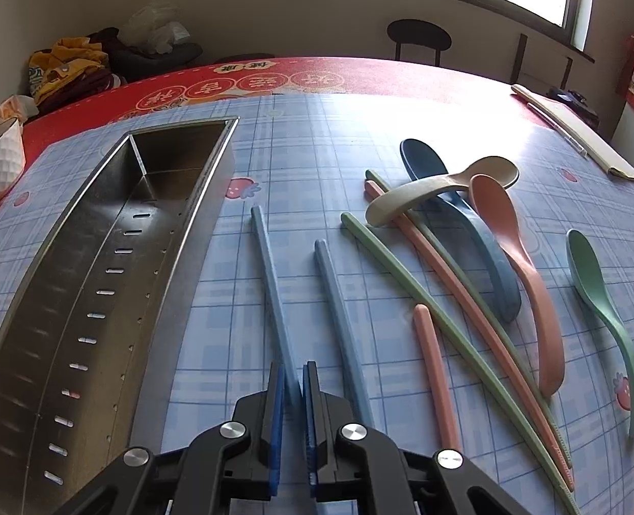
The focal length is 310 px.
front-most of the steel utensil tray at (192, 206), the point at (380, 427): The point at (380, 427).
sensor-to-light blue chopstick at (272, 277) distance: 0.158 meters.
nearer of the point at (274, 358) and the black chair at (419, 41): The point at (274, 358).
the pink spoon at (523, 267) z distance from camera: 0.150 meters.
which nearer the cream spoon at (437, 186) vs the dark blue spoon at (488, 252): The dark blue spoon.
the point at (83, 118) z-depth: 0.356 meters.
d_depth(the point at (470, 102), the point at (505, 235)): 0.191 meters.
